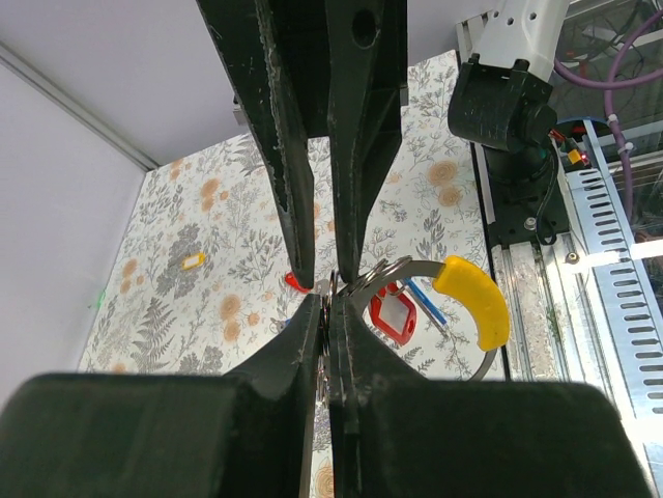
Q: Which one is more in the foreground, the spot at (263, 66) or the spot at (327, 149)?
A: Going with the spot at (263, 66).
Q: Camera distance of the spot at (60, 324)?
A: Around 0.724 metres.
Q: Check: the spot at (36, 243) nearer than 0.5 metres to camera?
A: No
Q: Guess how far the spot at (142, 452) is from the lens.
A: Its depth is about 0.030 metres.
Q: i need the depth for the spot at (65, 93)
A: Close to 0.796 metres.
